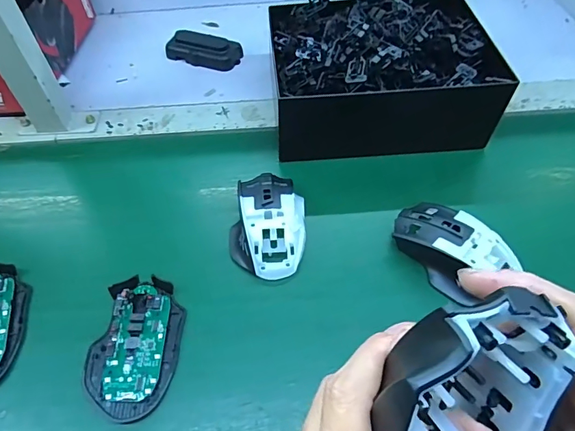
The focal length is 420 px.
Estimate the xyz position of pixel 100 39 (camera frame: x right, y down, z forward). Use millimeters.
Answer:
(-285, -269, 619)

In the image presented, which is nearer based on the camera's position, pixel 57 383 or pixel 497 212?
pixel 57 383

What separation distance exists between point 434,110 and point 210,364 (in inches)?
13.20

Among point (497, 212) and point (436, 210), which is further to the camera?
point (497, 212)

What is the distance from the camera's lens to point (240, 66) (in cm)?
58.0

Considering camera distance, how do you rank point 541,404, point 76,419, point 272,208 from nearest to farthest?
point 541,404 < point 76,419 < point 272,208

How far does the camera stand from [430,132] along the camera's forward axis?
47.4 cm

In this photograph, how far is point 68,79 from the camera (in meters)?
0.56

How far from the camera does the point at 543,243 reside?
667 mm

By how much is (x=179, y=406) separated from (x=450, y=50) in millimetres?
424

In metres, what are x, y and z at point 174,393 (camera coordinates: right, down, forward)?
(-0.090, 0.141, 0.328)

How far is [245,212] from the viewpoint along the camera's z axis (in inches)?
15.35

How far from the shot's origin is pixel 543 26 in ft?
2.11

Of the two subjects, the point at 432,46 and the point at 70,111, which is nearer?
the point at 432,46

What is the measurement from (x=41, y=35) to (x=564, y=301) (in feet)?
1.97

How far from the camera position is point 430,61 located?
459mm

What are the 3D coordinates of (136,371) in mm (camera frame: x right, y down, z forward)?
(-121, 125, 328)

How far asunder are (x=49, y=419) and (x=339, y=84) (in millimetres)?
389

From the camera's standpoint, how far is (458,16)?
1.605ft

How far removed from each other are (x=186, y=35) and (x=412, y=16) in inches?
11.87

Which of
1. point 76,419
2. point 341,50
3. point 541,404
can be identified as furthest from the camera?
point 341,50

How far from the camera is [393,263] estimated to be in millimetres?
401

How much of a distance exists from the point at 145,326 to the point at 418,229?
0.839ft
